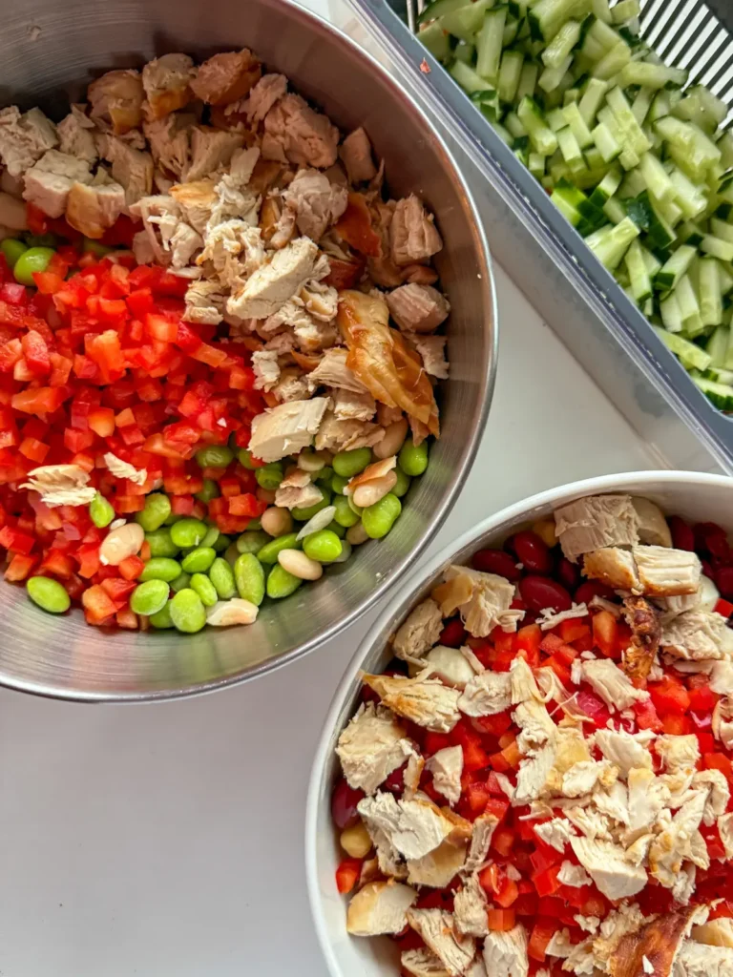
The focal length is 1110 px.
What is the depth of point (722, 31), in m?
0.391
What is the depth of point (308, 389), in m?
0.347
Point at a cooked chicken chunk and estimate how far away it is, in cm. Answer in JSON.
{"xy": [418, 699], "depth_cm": 34.2}
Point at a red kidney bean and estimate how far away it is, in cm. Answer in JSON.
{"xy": [543, 593], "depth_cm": 35.3}
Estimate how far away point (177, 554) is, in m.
0.368
